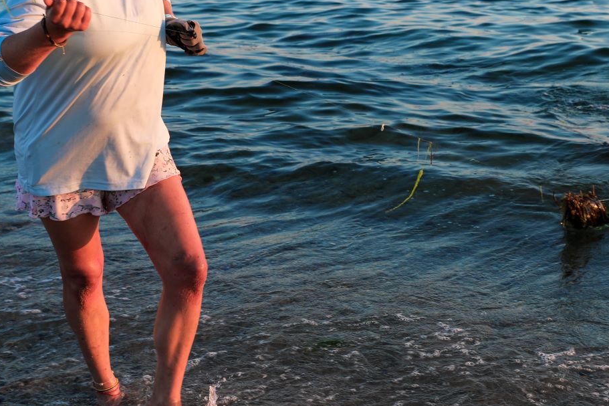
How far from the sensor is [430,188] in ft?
22.8

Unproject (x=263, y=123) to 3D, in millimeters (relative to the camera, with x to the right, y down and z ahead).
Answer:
(-415, -818, 9331)

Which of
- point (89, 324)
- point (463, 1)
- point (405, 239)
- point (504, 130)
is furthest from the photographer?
point (463, 1)

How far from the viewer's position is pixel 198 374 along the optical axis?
4.38 metres

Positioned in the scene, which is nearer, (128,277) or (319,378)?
(319,378)

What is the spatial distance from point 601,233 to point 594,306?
1.12 m

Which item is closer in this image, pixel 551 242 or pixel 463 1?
pixel 551 242

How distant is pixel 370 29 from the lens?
583 inches

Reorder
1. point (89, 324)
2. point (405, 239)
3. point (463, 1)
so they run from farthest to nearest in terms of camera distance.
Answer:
1. point (463, 1)
2. point (405, 239)
3. point (89, 324)

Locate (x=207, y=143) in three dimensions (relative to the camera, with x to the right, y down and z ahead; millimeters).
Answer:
(-908, -565, 8628)

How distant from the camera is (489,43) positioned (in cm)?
1315

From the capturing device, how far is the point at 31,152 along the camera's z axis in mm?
3293

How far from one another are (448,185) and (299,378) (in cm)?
307

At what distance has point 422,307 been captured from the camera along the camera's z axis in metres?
4.95

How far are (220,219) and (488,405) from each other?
3149 millimetres

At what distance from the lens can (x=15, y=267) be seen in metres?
5.73

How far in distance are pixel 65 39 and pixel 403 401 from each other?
2.18 m

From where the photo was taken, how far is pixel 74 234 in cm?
353

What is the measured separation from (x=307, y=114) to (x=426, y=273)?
14.4ft

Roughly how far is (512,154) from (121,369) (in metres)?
4.46

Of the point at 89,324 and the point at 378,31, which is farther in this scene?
the point at 378,31

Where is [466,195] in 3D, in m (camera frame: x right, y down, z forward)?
(1.23, -0.05, 6.79)

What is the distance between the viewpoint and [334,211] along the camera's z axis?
6720mm
